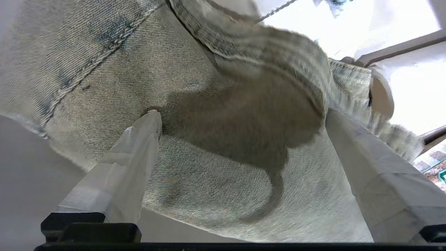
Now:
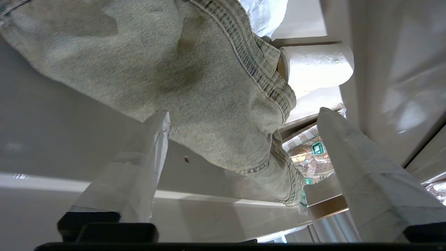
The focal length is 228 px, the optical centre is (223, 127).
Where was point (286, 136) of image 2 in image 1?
hidden
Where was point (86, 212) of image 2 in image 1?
on the gripper
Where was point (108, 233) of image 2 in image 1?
on the gripper
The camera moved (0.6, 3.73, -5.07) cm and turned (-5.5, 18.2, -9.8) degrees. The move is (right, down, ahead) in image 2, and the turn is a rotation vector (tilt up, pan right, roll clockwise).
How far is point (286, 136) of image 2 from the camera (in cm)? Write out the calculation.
Match in image 1: hidden, so can't triangulate
Depth: about 54.2 cm
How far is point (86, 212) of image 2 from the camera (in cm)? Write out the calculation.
Match in image 1: it moves with the camera, so can't triangulate
Depth: about 7.7 cm
